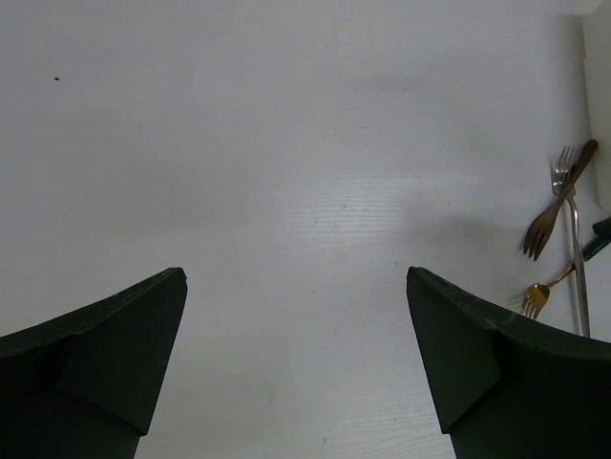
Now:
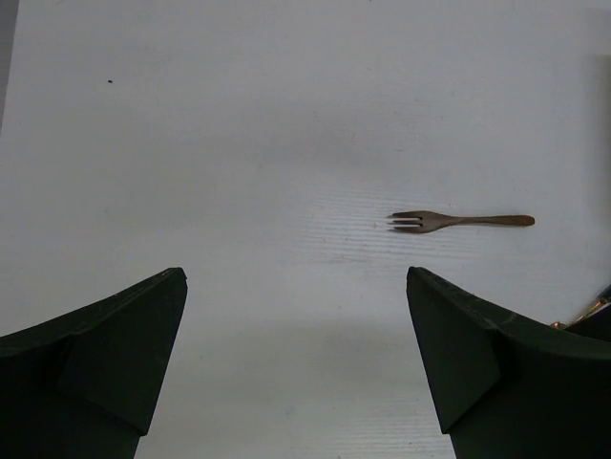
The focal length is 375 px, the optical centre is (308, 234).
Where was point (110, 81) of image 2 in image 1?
[56, 79]
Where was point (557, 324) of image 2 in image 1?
[536, 287]
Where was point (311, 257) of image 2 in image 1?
[282, 243]
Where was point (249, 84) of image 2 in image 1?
[203, 71]
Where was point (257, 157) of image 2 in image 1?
[217, 146]
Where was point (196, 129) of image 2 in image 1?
[152, 122]
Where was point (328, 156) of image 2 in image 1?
[291, 139]
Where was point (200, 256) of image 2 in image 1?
[167, 252]
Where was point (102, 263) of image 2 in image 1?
[67, 268]
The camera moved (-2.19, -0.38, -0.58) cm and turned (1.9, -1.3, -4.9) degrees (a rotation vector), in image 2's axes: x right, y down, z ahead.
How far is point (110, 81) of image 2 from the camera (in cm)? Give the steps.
Same point in image 1: (56, 79)
Lens distortion: small
Corrected for the turn = (56, 79) rotated by (-1.9, 1.3, 4.9) degrees = (85, 76)
Parallax in x = 85 - 110 = -25 px
Pixels from centre = 85 - 308 = -223 px
Depth = (focal length × move right - pixels from centre × move ahead) / parallax = (375 × (-2.19) - (-223) × (-0.58)) / (-25) = (-821.25 - 129.34) / (-25) = -950.59 / (-25) = 38.0 cm
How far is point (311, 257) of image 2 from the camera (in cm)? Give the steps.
Same point in image 1: (282, 243)
Lens distortion: small
Corrected for the turn = (282, 243) rotated by (-1.9, 1.3, 4.9) degrees = (289, 254)
Parallax in x = 289 - 311 = -22 px
Pixels from centre = 289 - 308 = -19 px
Depth = (focal length × move right - pixels from centre × move ahead) / parallax = (375 × (-2.19) - (-19) × (-0.58)) / (-22) = (-821.25 - 11.02) / (-22) = -832.27 / (-22) = 37.8 cm
